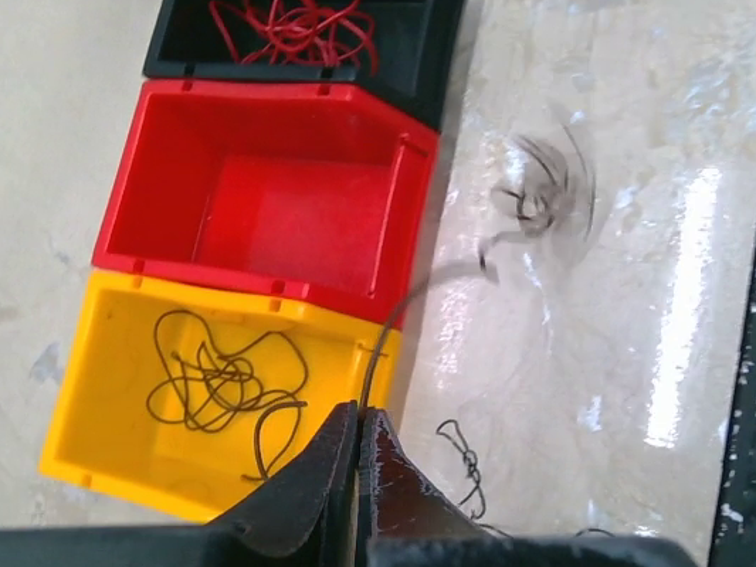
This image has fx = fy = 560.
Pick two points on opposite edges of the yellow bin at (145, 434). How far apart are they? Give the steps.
Actual size: about 11.8 cm
Opposite edges: (177, 515), (237, 293)
Size in the image = sqrt((237 - 177)^2 + (515 - 293)^2) = 230 px
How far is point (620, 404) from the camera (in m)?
0.31
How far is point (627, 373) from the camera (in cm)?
31.3
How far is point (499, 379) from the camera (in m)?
0.33
